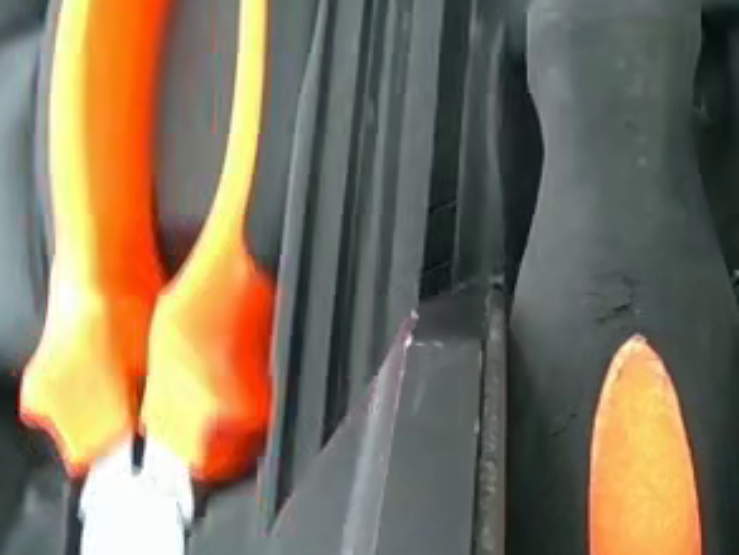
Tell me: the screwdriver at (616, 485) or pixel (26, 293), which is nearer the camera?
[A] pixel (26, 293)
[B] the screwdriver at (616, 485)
B
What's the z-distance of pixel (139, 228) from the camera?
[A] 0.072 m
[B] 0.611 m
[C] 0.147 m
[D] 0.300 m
C
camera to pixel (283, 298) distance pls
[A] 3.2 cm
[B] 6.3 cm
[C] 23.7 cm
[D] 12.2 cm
D
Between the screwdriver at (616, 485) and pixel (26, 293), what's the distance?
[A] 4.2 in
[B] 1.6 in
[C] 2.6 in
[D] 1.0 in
A
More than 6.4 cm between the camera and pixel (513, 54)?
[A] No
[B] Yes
B
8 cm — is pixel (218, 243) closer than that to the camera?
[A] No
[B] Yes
A
